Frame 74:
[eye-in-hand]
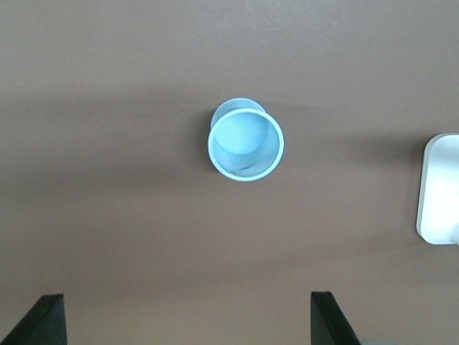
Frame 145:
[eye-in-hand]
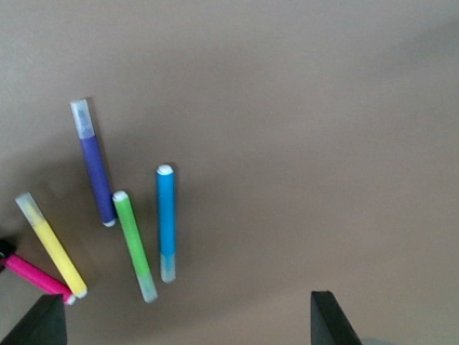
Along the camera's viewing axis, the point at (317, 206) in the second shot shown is 42.8cm out.
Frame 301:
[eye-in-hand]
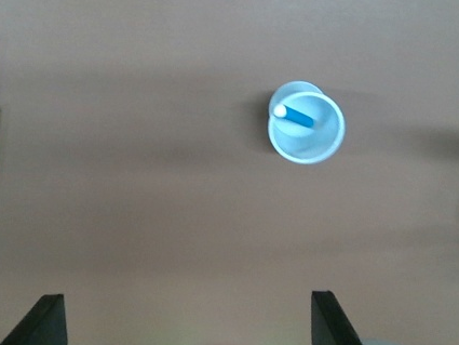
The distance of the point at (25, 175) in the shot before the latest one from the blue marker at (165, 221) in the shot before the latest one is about 15.1cm.
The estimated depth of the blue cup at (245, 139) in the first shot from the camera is 58.3cm.
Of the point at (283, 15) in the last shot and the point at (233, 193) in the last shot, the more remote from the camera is the point at (233, 193) in the last shot.
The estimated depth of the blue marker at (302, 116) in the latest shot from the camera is 58.8cm.
